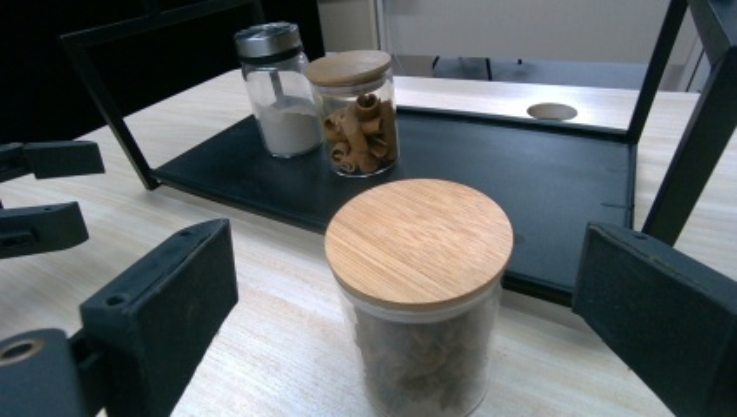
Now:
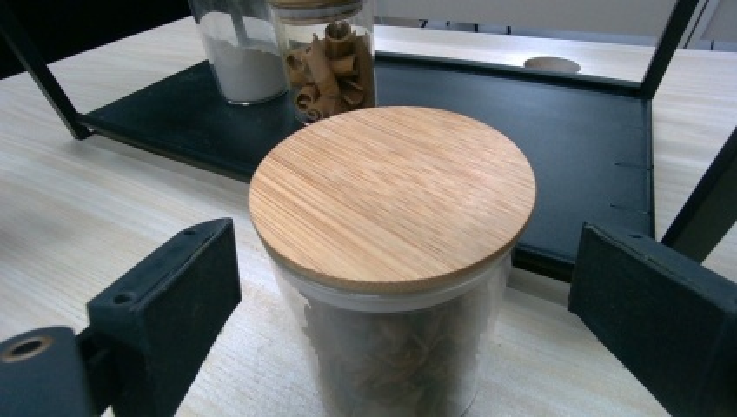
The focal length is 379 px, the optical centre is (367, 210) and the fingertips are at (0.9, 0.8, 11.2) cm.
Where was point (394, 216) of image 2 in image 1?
[421, 261]
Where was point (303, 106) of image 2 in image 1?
[337, 159]
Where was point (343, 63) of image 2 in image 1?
[370, 124]
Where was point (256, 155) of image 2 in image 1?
[302, 203]
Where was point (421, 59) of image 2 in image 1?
[436, 112]
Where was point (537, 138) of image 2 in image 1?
[536, 182]
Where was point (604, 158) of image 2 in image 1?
[592, 199]
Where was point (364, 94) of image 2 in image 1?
[388, 148]
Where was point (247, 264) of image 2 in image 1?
[302, 295]
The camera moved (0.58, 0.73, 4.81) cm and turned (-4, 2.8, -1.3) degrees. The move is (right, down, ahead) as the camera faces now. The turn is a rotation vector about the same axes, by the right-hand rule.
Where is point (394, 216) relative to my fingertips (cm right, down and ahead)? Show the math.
In image 1: (421, 261)
Lens distortion: small
Corrected for the turn = (421, 261) rotated by (4, -2.8, 1.3) degrees = (401, 235)
Shift in y = 235 - 216 = 19 px
Pixels from centre = 235 - 210 = 25 px
Depth = (focal length * move down - pixels from centre * move ahead) / shift = (379 * 0.73 - 25 * 4.81) / 19 = (276.67 - 120.25) / 19 = 156.42 / 19 = 8.2 cm
Right of the camera = (x - centre x) * depth / focal length = (394 - 367) * 8.2 / 379 = 0.6 cm
Down from the camera = (y - centre y) * depth / focal length = (216 - 210) * 8.2 / 379 = 0.1 cm
Offset = (right, down, depth) - fingertips = (0.6, 0.1, 8.2) - (0.9, 0.8, 11.2) = (-0.3, -0.7, -3.0) cm
Is that point where the fingertips would close? maybe
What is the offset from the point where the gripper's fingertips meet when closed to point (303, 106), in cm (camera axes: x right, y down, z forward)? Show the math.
In image 1: (337, 159)
Lens distortion: small
Corrected for the turn = (337, 159) rotated by (4, -2.8, 1.3) degrees = (319, 131)
Shift in y = 131 - 106 = 25 px
Pixels from centre = 131 - 210 = -79 px
Depth = (focal length * move down - pixels from centre * move ahead) / shift = (379 * 0.73 - (-79) * 4.81) / 25 = (276.67 - (-379.99)) / 25 = 656.66 / 25 = 26.3 cm
Right of the camera = (x - centre x) * depth / focal length = (303 - 367) * 26.3 / 379 = -4.4 cm
Down from the camera = (y - centre y) * depth / focal length = (106 - 210) * 26.3 / 379 = -7.2 cm
Offset = (right, down, depth) - fingertips = (-4.4, -7.2, 26.3) - (0.9, 0.8, 11.2) = (-5.3, -8.0, 15.1) cm
Is that point where the fingertips would close? no
